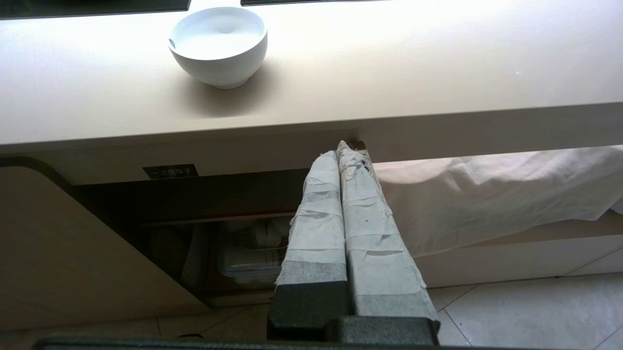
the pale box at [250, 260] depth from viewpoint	35.0 in
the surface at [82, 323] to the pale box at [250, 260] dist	26.4 in
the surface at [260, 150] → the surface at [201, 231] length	28.3 in
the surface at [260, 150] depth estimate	15.0 in
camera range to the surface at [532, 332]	40.7 in
